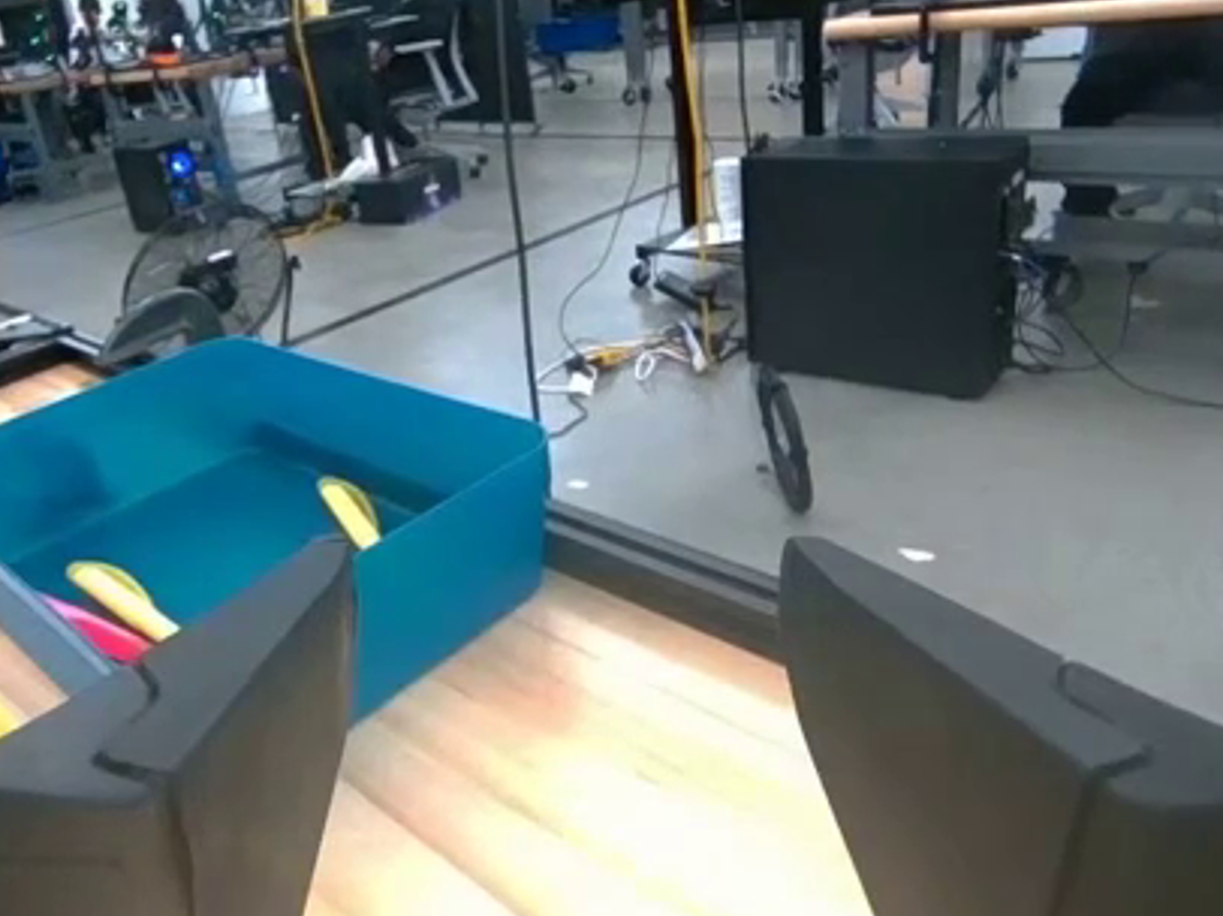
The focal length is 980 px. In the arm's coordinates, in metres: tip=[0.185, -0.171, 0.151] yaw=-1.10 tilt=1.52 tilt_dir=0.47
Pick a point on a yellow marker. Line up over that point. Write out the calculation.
Yellow marker: at (100, 577)
Where the gripper would land: below the image
Gap right in the image ≈ -0.198 m
Gap up in the image ≈ 0.274 m
Image right, in the arm's axes = (cos(yaw), sin(yaw)) = (cos(-1.10), sin(-1.10)) = (0.454, -0.891)
Image up, in the arm's axes = (-sin(yaw), cos(yaw)) = (0.891, 0.454)
Move = gap right * image right + gap up * image up = -0.198 * (0.454, -0.891) + 0.274 * (0.891, 0.454) = (0.154, 0.301) m
Target = tip + move = (0.185, -0.171) + (0.154, 0.301) = (0.339, 0.130) m
Length of the move = sqrt(0.154^2 + 0.301^2) = 0.338 m
Lined up to begin with (within 0.02 m)? 0.338 >= 0.02, so no
